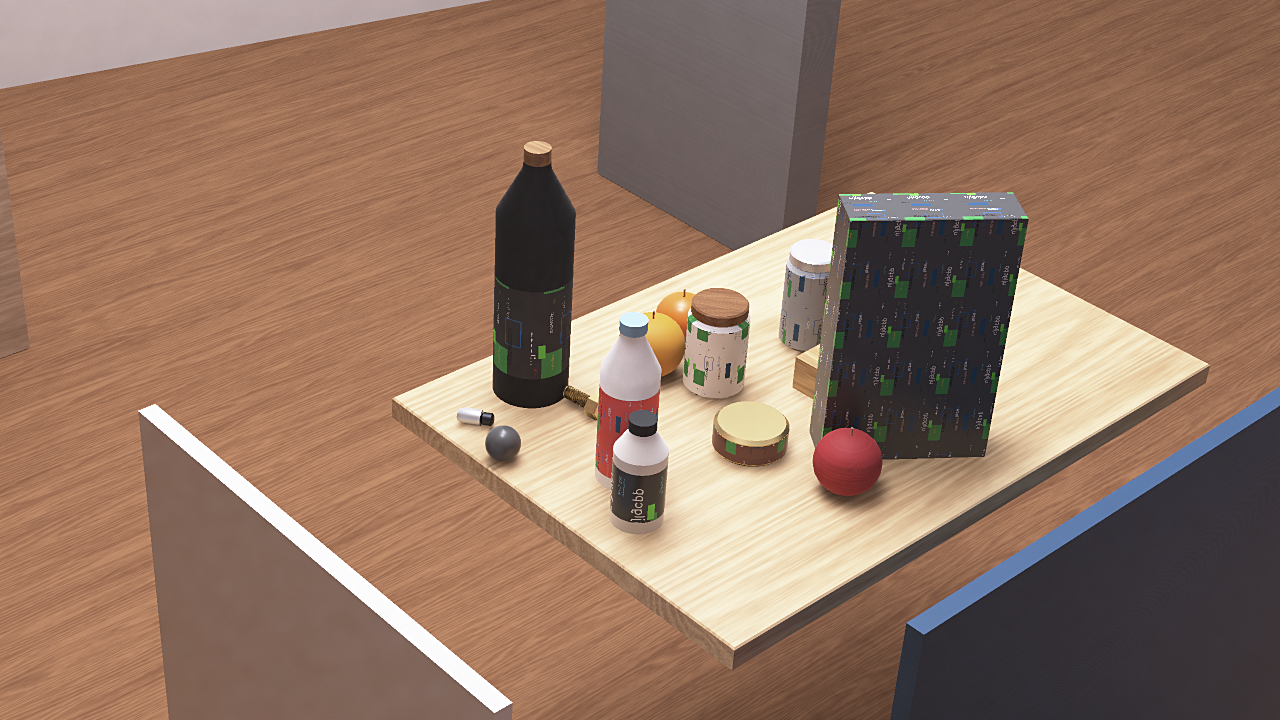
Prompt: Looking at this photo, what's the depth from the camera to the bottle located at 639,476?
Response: 2.05 m

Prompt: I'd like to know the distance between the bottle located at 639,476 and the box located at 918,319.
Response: 0.35 m

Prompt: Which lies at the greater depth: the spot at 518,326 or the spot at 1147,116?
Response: The spot at 1147,116

